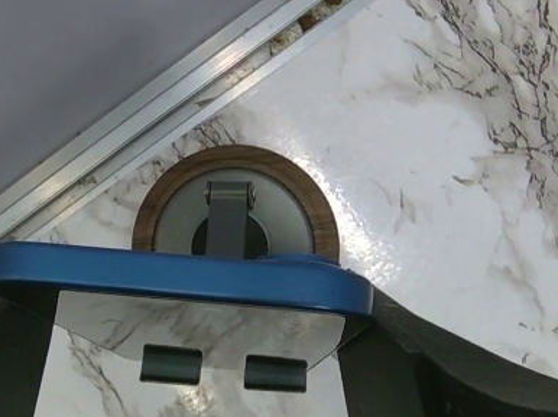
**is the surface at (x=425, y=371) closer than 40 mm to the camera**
No.

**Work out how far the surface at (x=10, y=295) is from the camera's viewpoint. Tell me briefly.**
I'd estimate 98 mm.

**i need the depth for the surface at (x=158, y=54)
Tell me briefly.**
I'd estimate 274 mm.

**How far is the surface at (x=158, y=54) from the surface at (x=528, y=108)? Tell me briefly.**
171 mm

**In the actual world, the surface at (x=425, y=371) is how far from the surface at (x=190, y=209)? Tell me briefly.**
I get 178 mm.

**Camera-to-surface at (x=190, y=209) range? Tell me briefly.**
Close to 252 mm.

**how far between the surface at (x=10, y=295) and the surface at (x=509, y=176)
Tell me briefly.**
Roughly 219 mm in a straight line.

